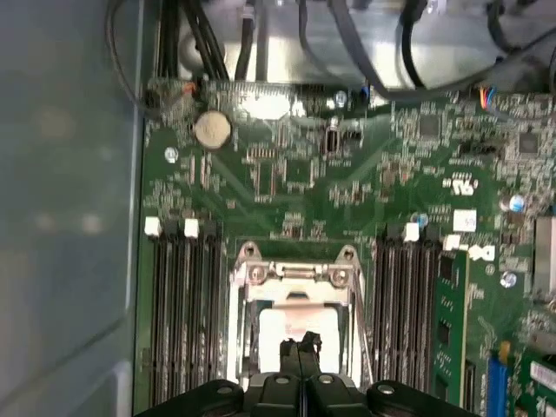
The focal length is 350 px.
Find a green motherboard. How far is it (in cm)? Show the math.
Position in the image: (435, 187)
Opposite edges: (140, 246), (534, 249)
Size in pixels = sqrt((534 - 140)^2 + (249 - 246)^2) = 394 px
True size ≈ 22.6 cm
Depth = focal length * true size / size in pixels = 350 * 22.6 / 394 = 20.1 cm
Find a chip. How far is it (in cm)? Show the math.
Position in the image: (527, 139)
Opposite edges: (529, 132), (529, 154)
Size in pixels = 154 - 132 = 22 px
True size ≈ 1.3 cm
Depth = focal length * true size / size in pixels = 350 * 1.3 / 22 = 20.7 cm
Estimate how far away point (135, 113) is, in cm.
18.9
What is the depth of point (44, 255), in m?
0.119
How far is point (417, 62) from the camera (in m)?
0.210
